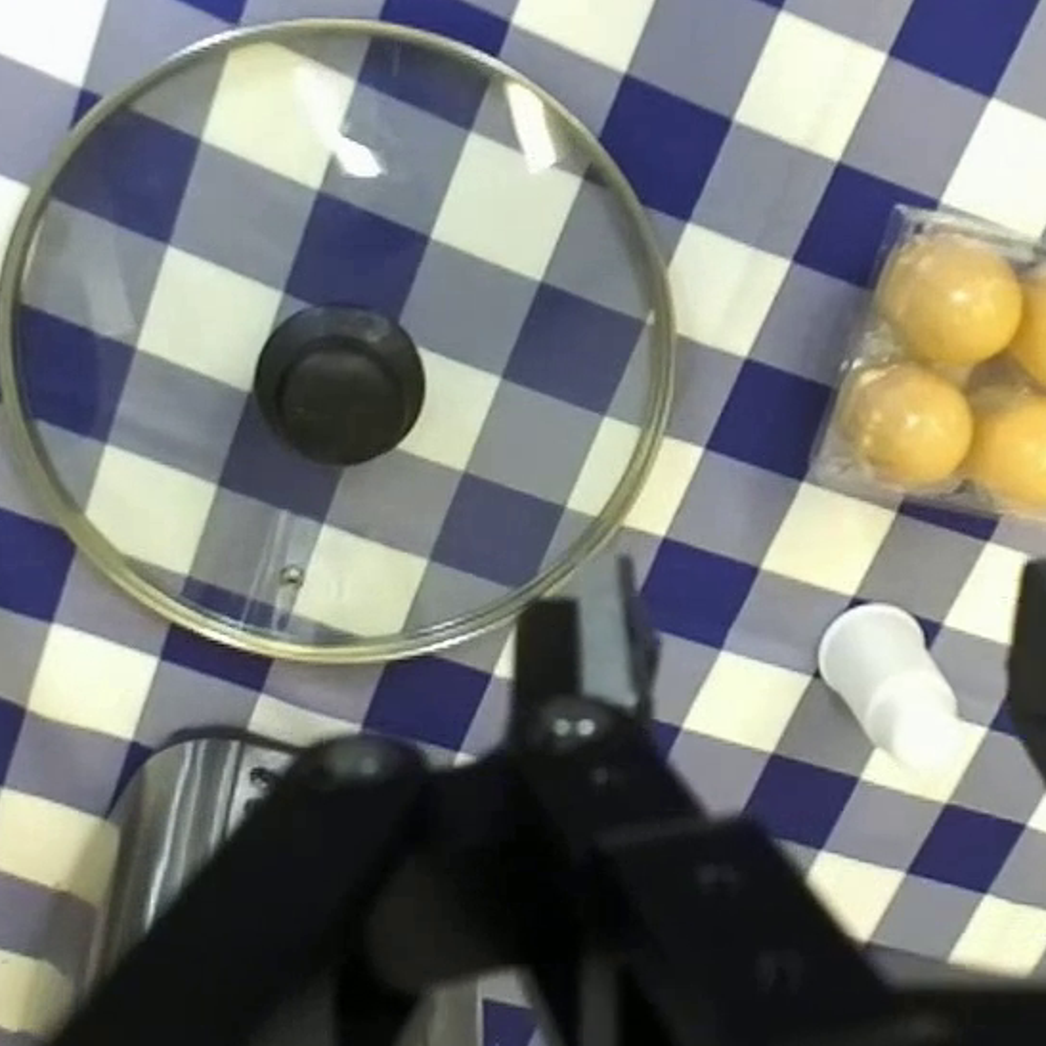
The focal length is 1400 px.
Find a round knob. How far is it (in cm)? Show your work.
Pixel: (343, 368)
Edge pixels: (255, 386), (423, 386)
Apparent size = 423 - 255 = 168 px
Real size ≈ 5.9 cm
Depth = focal length · real size / apparent size = 1400 · 5.9 / 168 = 49.2 cm
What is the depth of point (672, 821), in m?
0.112
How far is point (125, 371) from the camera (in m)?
0.529
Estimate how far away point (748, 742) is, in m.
0.612
